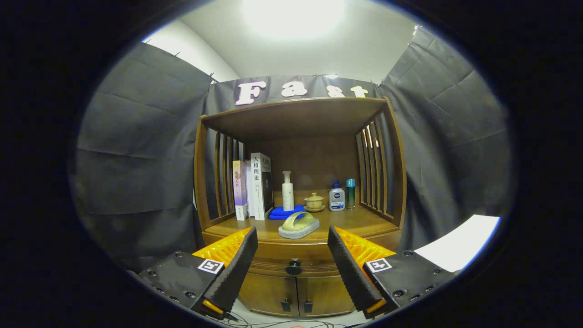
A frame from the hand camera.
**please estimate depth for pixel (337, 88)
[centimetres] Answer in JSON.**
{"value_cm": 140.6}

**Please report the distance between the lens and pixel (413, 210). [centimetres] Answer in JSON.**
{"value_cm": 83.6}

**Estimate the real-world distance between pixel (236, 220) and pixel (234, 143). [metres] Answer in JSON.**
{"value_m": 0.368}

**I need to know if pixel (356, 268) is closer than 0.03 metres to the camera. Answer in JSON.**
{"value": false}

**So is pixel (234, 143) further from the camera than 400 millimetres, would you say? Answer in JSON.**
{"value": true}

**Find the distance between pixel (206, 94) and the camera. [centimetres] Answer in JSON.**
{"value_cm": 112.2}

